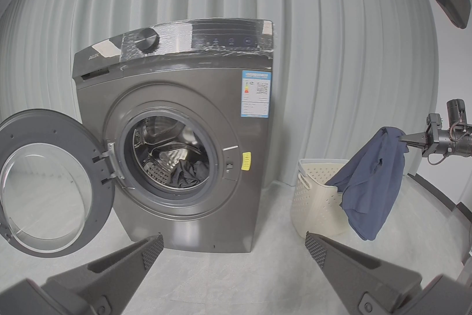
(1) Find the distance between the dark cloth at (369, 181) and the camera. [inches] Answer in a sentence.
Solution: Seen from the camera, the dark cloth at (369, 181) lies at a depth of 11.9 inches.
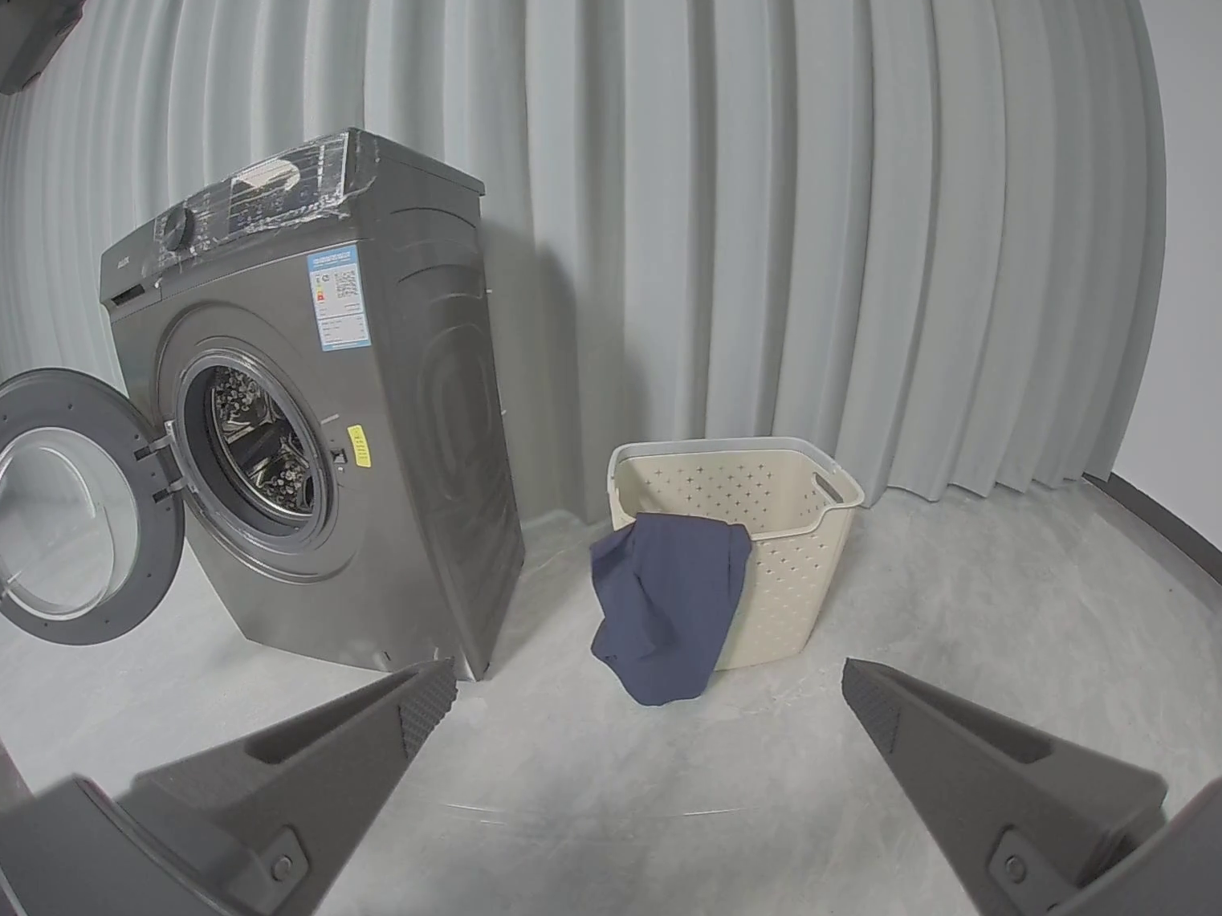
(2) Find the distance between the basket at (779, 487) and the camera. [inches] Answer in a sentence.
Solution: Seen from the camera, the basket at (779, 487) lies at a depth of 31.5 inches.
